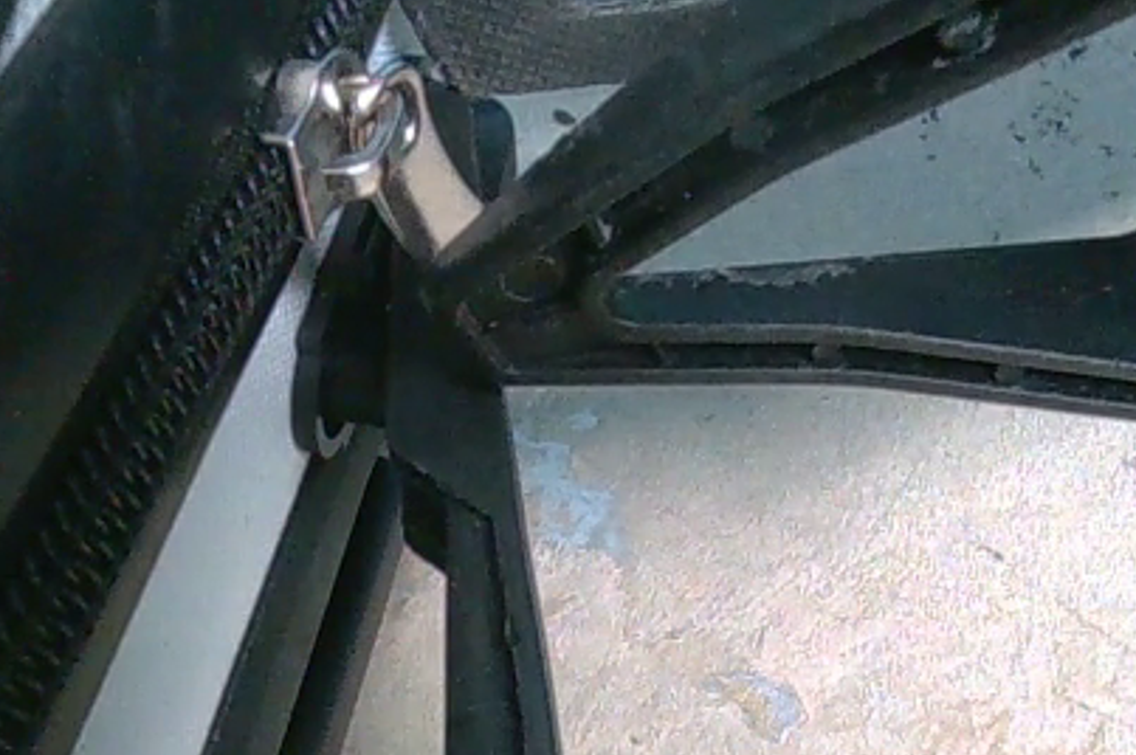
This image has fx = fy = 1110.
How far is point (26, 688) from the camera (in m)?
0.072
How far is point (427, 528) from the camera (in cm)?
10.7
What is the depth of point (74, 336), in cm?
7.4
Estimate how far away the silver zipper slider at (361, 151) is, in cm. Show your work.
Actual span ≈ 1.9 cm
Edge pixels: (319, 62), (411, 255)
Span in the image = √((411 − 319)² + (255 − 62)²) = 214 px
Depth = focal length × actual span / span in the image = 1110 × 1.9 / 214 = 9.9 cm
